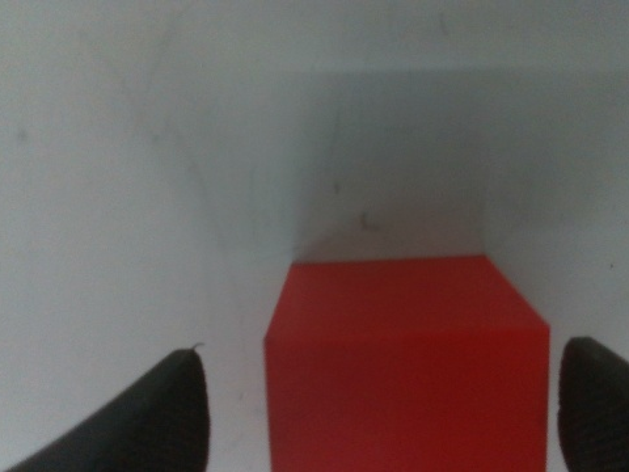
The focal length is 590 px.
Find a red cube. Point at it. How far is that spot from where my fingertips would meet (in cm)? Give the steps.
Where the fingertips would meet: at (389, 381), depth ≈ 11.9 cm
Red cube: at (406, 361), depth ≈ 10.5 cm
Ahead = object depth - fingertip depth = 10.5 - 11.9 = -1.4 cm
Right of the fingertips ≈ 0.3 cm
Down from the fingertips ≈ -0.7 cm
Distance = √(ahead² + right² + down²) = √((-1.4)² + 0.3² + (-0.7)²) = 1.6 cm
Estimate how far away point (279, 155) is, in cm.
14.3
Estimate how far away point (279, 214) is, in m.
0.15
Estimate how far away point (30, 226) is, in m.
0.14
